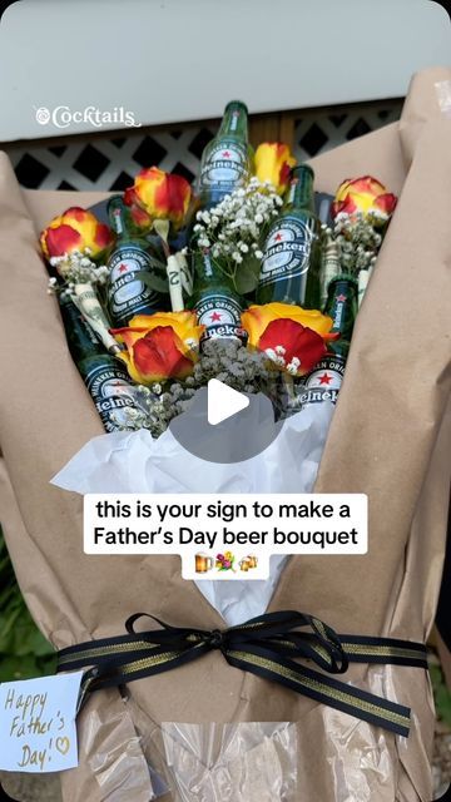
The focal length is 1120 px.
Q1. Before I do anything, I need to know how wide the ribbon tail at (323,689) is. Give it in m. Roughly is fine. Tell me briefly.
A1. Width-wise, the ribbon tail at (323,689) comes in at 0.02 metres.

Q2. Before I do anything, I need to know how wide the beer bouquet at (216,282) is. Give it in m. Roughly is fine. Tell me briefly.
A2. Width-wise, the beer bouquet at (216,282) comes in at 0.37 metres.

Q3. Before I do anything, I need to know how wide the heineken bottle at (293,248) is. Give it in m. Roughly is fine. Tell me briefly.
A3. Width-wise, the heineken bottle at (293,248) comes in at 0.06 metres.

Q4. Before I do anything, I need to know how wide the white tissue paper is. Give it in m. Roughly is fine. Tell me briefly.
A4. Width-wise, the white tissue paper comes in at 0.23 metres.

Q5. From the camera's point of view, which is nearer: the beer bouquet at (216,282) or the white tissue paper? Answer in a sentence.
A5. Measured from the camera, the closer of the beer bouquet at (216,282) and the white tissue paper is the white tissue paper.

